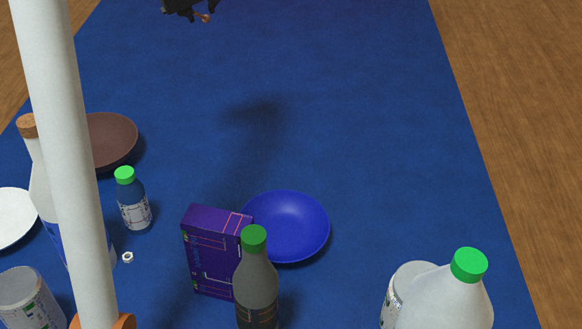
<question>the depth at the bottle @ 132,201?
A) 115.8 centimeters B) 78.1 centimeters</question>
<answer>B)</answer>
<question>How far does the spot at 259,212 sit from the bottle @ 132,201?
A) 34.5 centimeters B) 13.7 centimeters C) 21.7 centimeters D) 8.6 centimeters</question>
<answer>C)</answer>
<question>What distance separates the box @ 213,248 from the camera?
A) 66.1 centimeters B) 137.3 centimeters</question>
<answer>A)</answer>
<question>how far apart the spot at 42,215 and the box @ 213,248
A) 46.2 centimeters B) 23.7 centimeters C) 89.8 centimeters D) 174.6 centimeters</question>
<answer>B)</answer>
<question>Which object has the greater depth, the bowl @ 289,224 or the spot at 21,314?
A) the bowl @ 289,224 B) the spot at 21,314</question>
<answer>A)</answer>
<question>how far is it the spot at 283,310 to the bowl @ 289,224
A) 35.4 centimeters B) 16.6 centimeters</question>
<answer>B)</answer>
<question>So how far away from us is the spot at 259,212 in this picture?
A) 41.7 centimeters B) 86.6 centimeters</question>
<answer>B)</answer>
